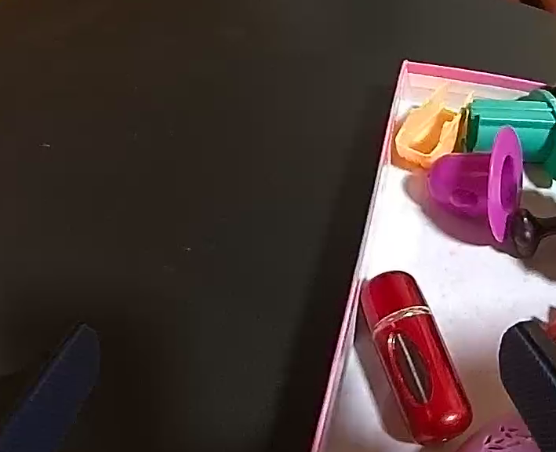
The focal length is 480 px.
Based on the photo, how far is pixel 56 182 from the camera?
275 millimetres

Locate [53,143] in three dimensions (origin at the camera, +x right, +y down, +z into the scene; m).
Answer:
(-0.153, -0.053, 0.299)

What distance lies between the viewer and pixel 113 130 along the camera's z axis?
30.5 cm

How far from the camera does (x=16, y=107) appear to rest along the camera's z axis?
13.01 inches

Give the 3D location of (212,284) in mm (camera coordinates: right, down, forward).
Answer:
(-31, 28, 226)

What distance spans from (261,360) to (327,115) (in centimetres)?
17.1

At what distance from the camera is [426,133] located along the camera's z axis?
264 mm

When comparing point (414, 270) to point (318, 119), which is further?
point (318, 119)

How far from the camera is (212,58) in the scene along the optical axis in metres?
0.359

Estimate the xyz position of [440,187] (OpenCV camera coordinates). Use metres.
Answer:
(0.082, -0.019, 0.233)

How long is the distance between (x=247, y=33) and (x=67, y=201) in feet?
0.707

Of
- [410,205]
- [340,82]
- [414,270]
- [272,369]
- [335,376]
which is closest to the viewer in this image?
[335,376]

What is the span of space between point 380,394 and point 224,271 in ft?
0.308

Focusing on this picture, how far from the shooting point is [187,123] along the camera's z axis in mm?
307

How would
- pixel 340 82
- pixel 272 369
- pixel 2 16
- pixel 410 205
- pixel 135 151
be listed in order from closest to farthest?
1. pixel 272 369
2. pixel 410 205
3. pixel 135 151
4. pixel 340 82
5. pixel 2 16

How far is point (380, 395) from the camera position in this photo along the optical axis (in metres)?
0.183

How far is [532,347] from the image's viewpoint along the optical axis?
0.094 meters

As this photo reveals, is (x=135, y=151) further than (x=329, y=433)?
Yes

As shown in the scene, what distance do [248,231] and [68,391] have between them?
159mm

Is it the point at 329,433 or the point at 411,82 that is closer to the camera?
the point at 329,433

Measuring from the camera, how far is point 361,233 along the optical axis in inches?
9.55

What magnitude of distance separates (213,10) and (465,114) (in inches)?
10.66
